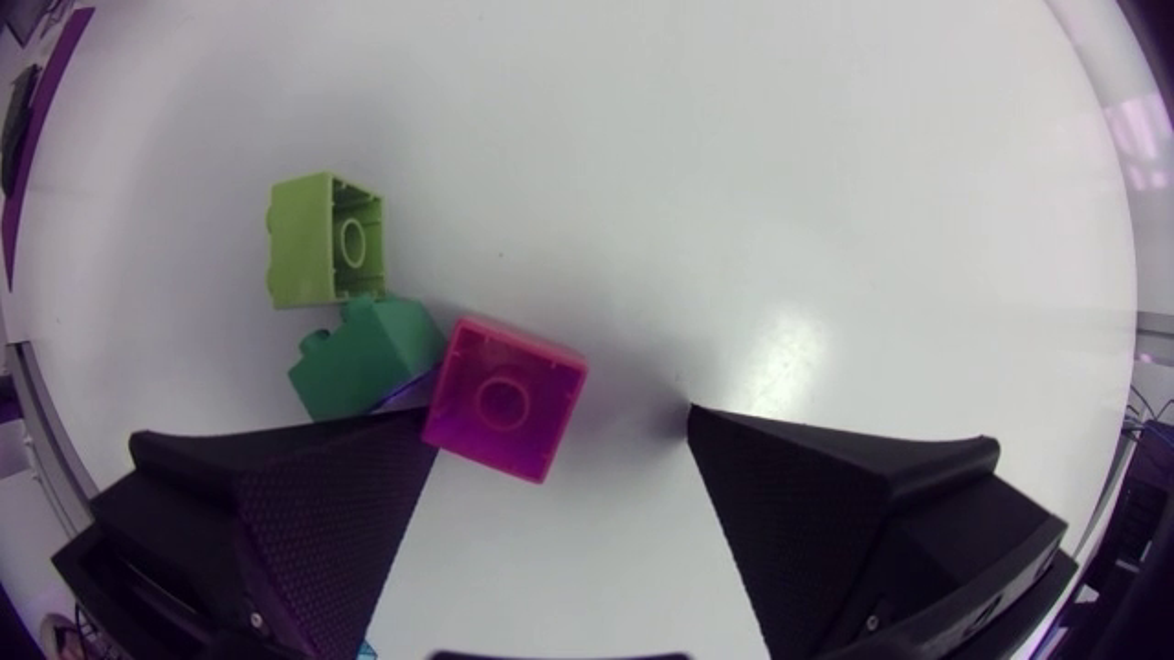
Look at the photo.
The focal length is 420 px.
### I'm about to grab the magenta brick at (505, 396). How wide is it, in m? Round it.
Approx. 0.03 metres.

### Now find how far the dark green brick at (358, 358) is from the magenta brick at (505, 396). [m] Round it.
Approx. 0.04 metres.

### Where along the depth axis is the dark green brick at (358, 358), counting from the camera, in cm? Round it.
Approx. 8 centimetres.

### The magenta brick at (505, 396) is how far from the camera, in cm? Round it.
Approx. 10 centimetres.

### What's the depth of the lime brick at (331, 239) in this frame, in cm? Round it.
Approx. 8 centimetres.

